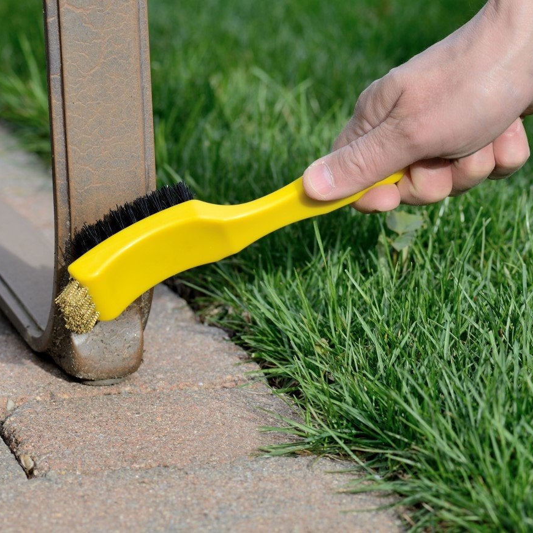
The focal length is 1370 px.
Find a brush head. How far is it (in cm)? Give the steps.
Location: (102, 232)
Edge pixels: (62, 314), (179, 182)
Apparent size = √((179 - 62)² + (314 - 182)²) = 176 px
Real size ≈ 9.4 cm
Depth = focal length · real size / apparent size = 1370 · 9.4 / 176 = 73.2 cm
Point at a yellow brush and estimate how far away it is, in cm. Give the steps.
Location: (171, 245)
Edge pixels: (56, 301), (400, 171)
Apparent size = √((400 - 56)² + (301 - 171)²) = 368 px
Real size ≈ 19.4 cm
Depth = focal length · real size / apparent size = 1370 · 19.4 / 368 = 72.2 cm
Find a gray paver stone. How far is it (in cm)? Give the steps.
Location: (142, 430)
Edge pixels: (5, 437), (285, 413)
Apparent size = √((285 - 5)² + (437 - 413)²) = 281 px
Real size ≈ 14.8 cm
Depth = focal length · real size / apparent size = 1370 · 14.8 / 281 = 72.2 cm
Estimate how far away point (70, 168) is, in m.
0.724
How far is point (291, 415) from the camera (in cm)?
73.2
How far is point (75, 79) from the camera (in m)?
0.715
